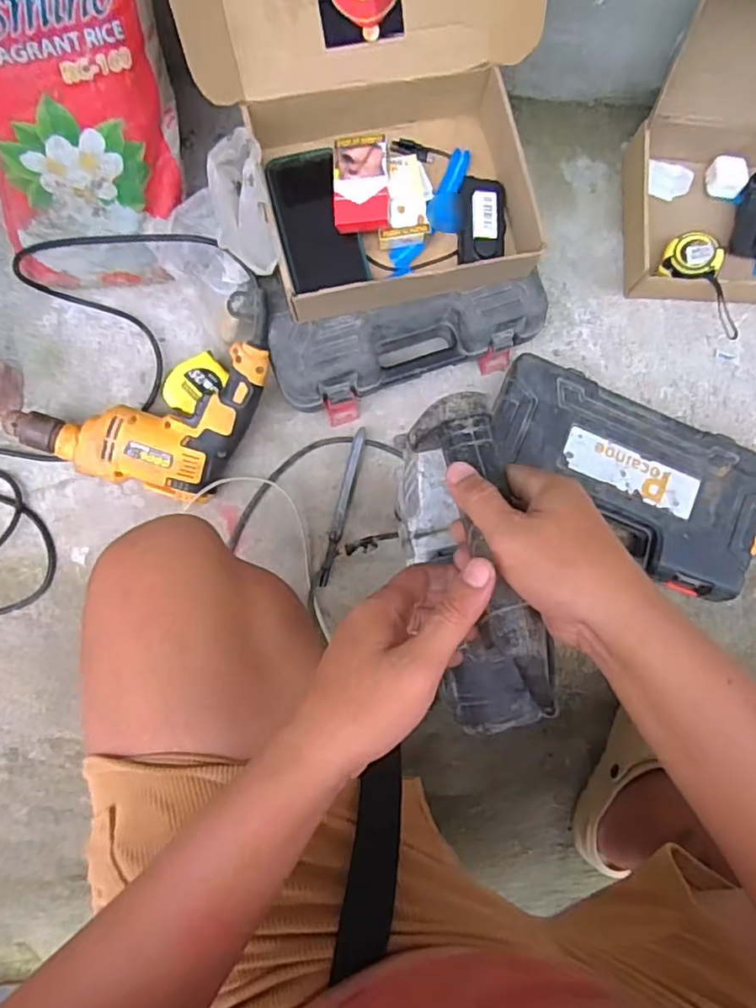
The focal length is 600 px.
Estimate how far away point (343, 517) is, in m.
0.727
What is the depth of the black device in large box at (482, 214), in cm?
65.7
